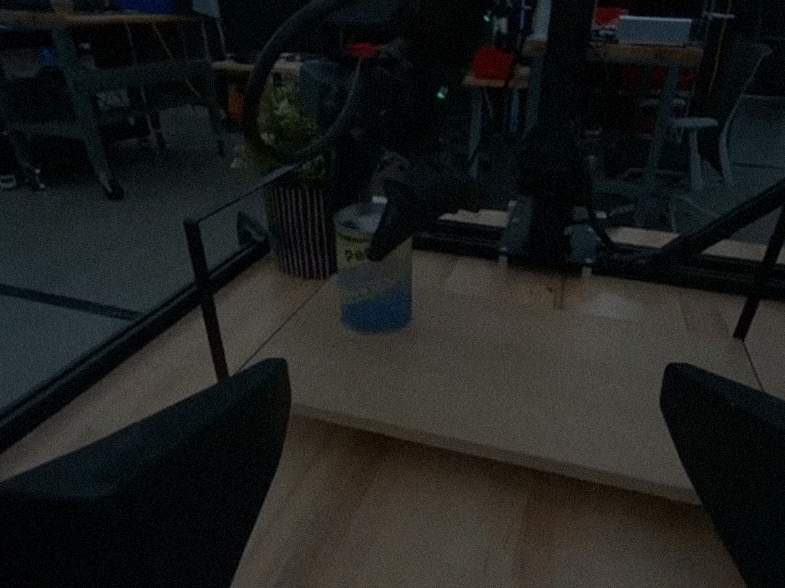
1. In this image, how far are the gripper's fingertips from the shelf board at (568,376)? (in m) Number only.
0.334
